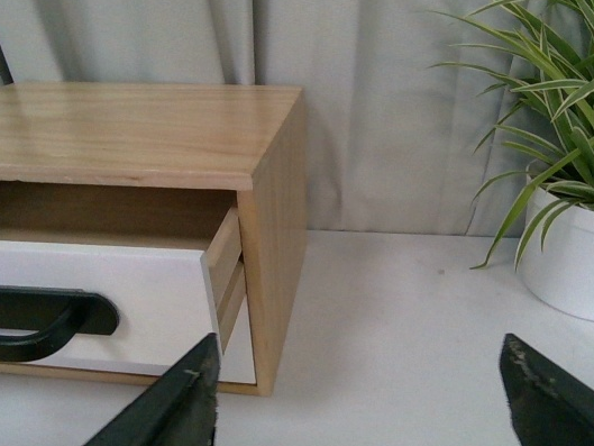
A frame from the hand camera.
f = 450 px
[INFO] viewer distance to the drawer at (124,296): 24 cm.
[INFO] nearer to lens (the surface at (582,324) / the surface at (398,105)): The surface at (582,324).
[INFO] which nearer the surface at (83,361) or the surface at (327,173): The surface at (83,361).
[INFO] the surface at (170,312) camera distance: 24 cm.
[INFO] camera-to-surface at (307,387) distance: 39 cm.
[INFO] depth to the surface at (366,42): 51 cm.
[INFO] the drawer at (124,296)–the surface at (83,361) distance: 7 cm.
